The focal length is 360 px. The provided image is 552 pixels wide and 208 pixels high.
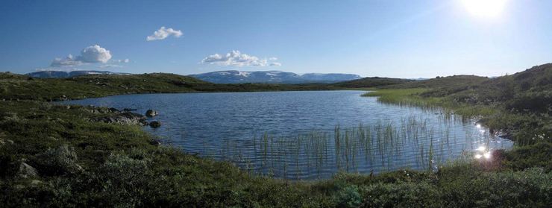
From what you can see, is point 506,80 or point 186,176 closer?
point 186,176

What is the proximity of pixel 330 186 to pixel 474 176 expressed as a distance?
5960 mm

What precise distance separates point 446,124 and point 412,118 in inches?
227

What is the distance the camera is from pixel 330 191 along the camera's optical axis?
1480cm

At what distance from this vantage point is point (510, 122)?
31344mm

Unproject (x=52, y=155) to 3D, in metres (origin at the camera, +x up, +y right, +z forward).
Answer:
(-2.35, -10.20, 16.36)

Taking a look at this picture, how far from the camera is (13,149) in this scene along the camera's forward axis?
1728 centimetres

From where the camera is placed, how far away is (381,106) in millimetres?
63656

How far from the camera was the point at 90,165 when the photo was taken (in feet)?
55.4

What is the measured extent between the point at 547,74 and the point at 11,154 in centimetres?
5440

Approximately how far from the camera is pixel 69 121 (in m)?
28.0

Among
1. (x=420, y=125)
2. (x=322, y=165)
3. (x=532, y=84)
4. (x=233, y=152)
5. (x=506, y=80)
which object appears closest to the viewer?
(x=322, y=165)

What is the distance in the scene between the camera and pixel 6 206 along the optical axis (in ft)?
37.3

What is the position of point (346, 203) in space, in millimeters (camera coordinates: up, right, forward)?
(-3418, 2429, 12344)

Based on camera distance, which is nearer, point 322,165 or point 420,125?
point 322,165

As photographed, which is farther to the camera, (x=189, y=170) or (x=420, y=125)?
(x=420, y=125)

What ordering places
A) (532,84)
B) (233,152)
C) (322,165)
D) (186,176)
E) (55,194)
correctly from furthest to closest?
(532,84), (233,152), (322,165), (186,176), (55,194)

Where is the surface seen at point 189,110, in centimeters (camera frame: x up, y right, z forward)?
(-115, -1493, 6153)

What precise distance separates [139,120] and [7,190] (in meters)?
33.1

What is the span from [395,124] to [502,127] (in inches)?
412

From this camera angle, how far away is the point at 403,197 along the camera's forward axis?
40.8 ft

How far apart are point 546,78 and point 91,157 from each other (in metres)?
49.6

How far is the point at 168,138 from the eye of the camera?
3306 centimetres
